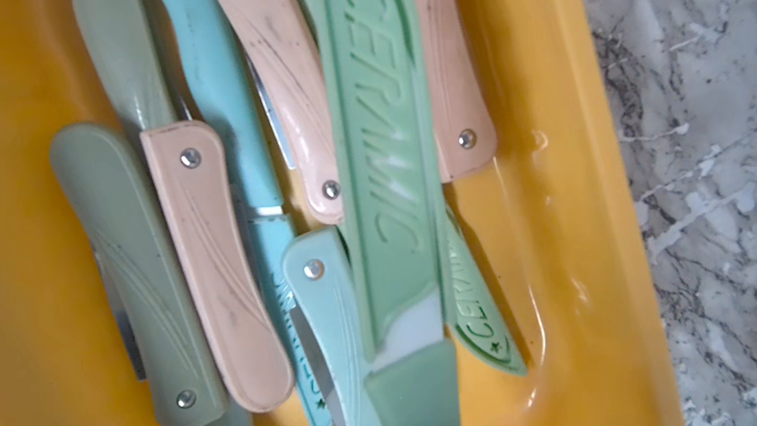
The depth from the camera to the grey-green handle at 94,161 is 5.4 inches.
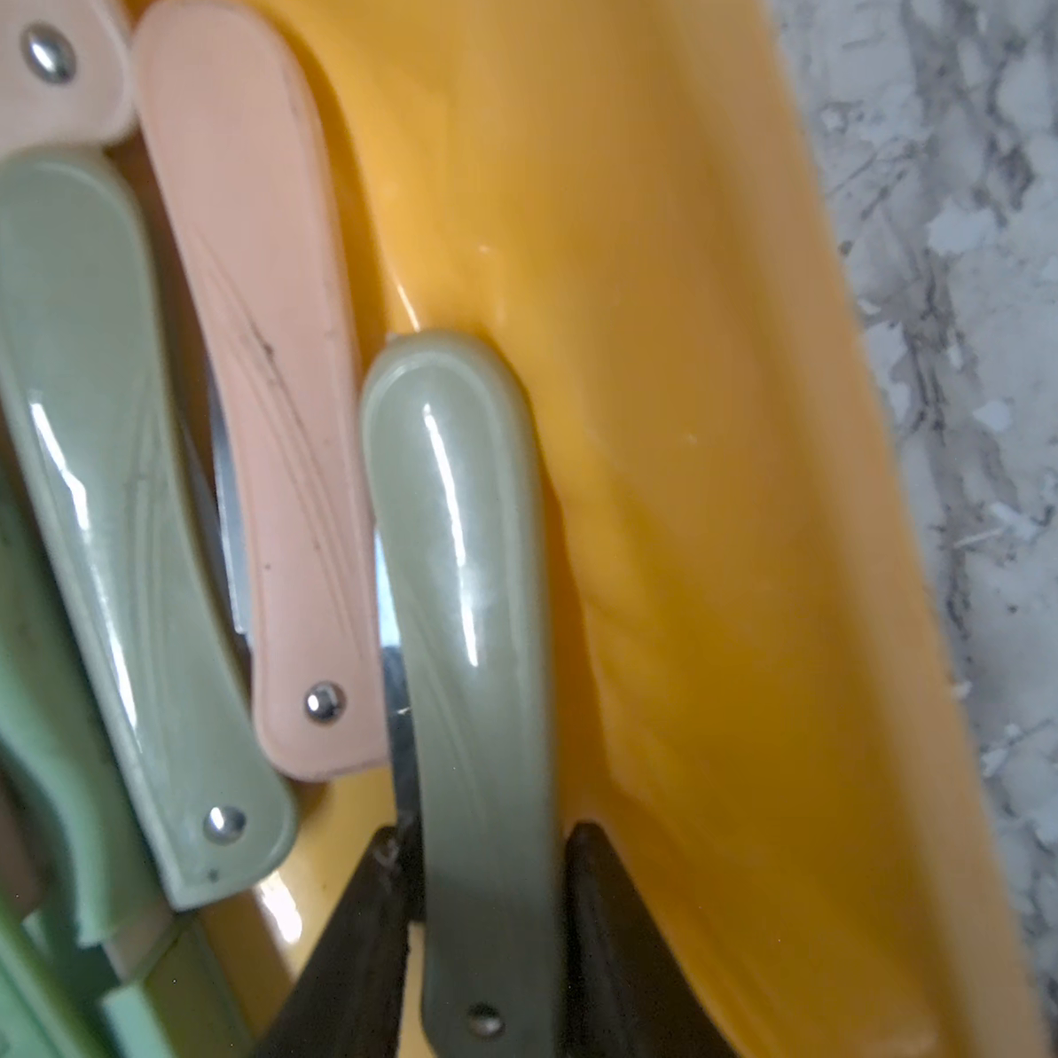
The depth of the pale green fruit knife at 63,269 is 2.9 inches.
